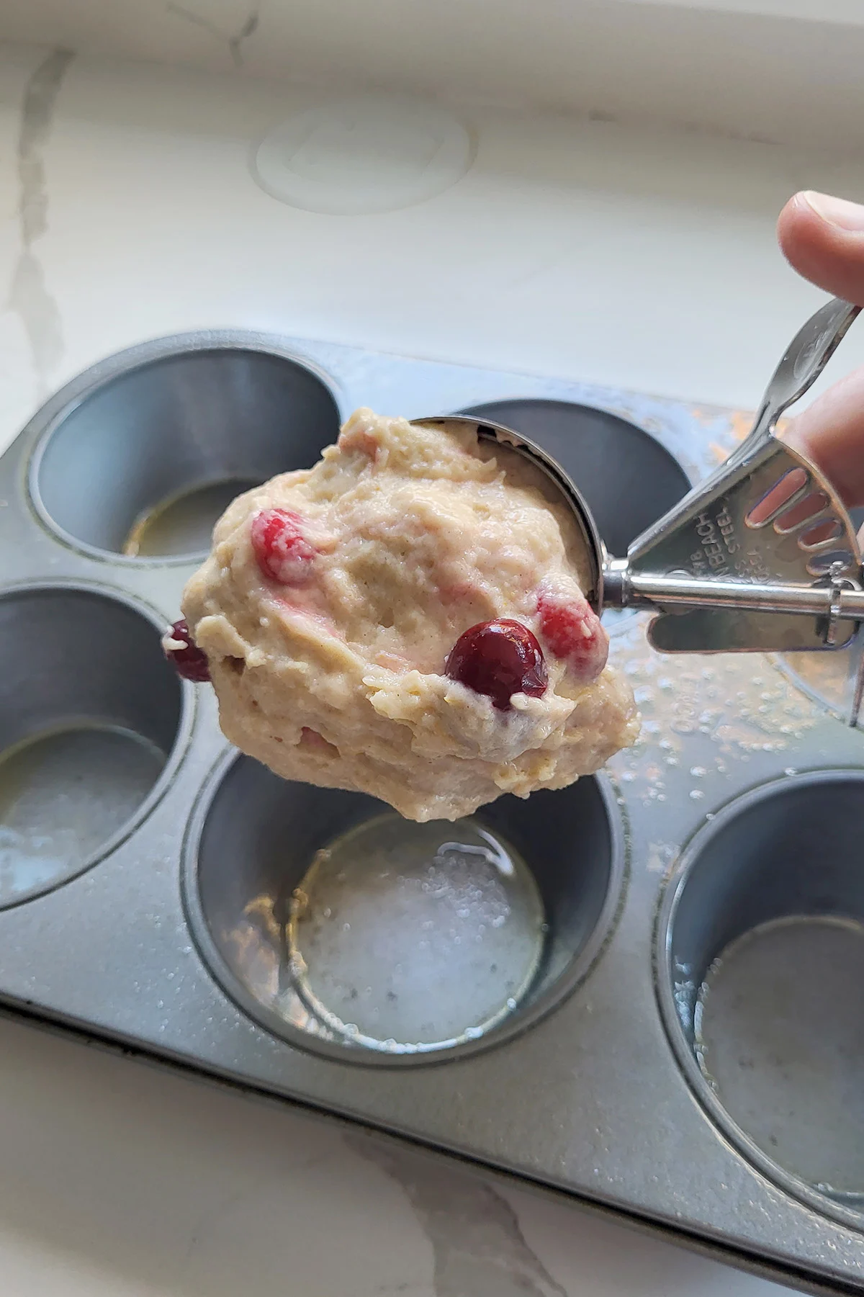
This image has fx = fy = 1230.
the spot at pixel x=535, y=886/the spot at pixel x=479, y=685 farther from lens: the spot at pixel x=535, y=886
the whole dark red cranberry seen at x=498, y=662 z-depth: 183mm
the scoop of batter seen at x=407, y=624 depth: 200mm
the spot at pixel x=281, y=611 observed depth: 199mm
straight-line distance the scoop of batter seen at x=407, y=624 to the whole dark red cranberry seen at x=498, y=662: 23mm
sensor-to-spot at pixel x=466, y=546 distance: 199mm
